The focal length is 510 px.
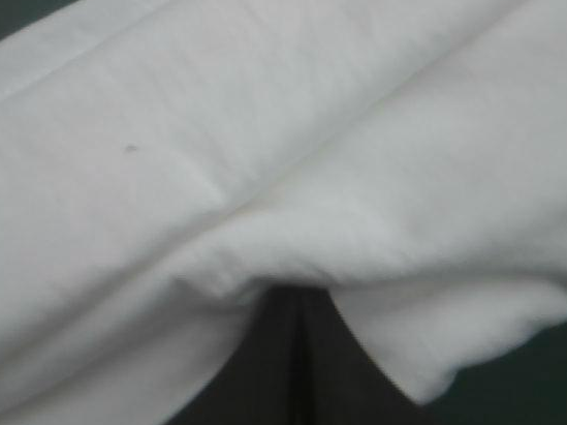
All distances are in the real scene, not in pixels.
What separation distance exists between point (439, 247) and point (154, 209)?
66mm

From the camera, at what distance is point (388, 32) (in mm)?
120

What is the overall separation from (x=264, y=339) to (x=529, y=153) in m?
0.079

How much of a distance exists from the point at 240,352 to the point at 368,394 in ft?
0.078

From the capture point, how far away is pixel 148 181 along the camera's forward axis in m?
0.117

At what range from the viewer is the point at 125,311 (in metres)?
0.117

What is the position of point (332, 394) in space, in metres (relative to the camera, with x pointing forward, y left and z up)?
(0.076, -0.007, -0.026)

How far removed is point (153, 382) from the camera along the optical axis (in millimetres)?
120

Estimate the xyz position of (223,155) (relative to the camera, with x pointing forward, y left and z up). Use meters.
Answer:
(0.117, 0.014, 0.013)

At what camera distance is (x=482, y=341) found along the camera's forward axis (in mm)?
127

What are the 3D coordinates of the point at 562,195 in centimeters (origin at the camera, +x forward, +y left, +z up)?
(12.2, -6.7, 0.4)

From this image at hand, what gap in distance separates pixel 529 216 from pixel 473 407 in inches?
2.14

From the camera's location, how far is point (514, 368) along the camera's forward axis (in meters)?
0.140

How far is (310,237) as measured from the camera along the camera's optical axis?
0.116 metres

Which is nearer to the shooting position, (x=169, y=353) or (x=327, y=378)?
(x=327, y=378)

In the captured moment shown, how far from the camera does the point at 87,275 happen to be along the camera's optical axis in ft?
0.372

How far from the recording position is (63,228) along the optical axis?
11.5 centimetres

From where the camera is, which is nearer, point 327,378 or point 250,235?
point 327,378

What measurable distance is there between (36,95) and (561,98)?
12.7 cm

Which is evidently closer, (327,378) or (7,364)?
(327,378)

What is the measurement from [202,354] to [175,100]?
0.195 ft
